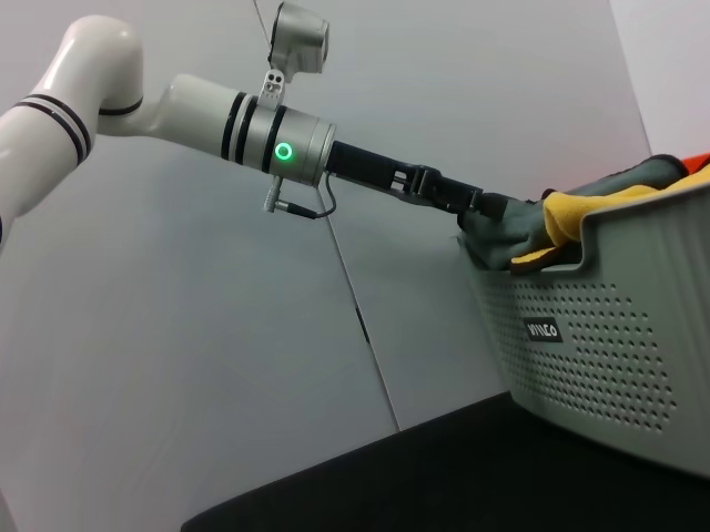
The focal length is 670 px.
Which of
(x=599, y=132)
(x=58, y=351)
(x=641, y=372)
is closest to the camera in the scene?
(x=641, y=372)

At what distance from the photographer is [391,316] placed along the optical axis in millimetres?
727

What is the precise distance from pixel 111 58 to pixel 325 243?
0.301 metres

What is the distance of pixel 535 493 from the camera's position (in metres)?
0.516

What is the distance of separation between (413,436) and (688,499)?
30.4cm

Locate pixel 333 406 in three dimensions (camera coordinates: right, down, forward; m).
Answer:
(-0.031, 0.147, 0.712)

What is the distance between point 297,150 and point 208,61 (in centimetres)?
22.3

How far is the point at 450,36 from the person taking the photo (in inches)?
29.13

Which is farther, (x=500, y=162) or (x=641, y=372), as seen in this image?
(x=500, y=162)

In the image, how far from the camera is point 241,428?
2.271 ft

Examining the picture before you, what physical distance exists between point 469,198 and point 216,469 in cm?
37.4

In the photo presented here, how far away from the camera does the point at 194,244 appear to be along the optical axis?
26.95 inches

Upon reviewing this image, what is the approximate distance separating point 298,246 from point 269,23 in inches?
9.15

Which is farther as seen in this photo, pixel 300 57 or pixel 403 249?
pixel 403 249

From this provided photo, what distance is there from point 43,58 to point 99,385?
0.322 metres

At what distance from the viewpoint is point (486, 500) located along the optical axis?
52.4 centimetres

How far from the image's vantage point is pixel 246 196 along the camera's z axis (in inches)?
27.38

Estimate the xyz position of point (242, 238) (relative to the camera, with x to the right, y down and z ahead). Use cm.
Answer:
(-12.4, -3.0, 69.4)

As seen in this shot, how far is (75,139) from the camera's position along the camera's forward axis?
17.62 inches

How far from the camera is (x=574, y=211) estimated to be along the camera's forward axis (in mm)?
450

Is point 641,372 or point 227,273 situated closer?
point 641,372

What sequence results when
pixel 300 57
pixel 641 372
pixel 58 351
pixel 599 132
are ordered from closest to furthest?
pixel 641 372 → pixel 300 57 → pixel 58 351 → pixel 599 132

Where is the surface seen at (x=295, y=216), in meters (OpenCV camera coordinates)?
(-0.070, -0.054, 0.706)
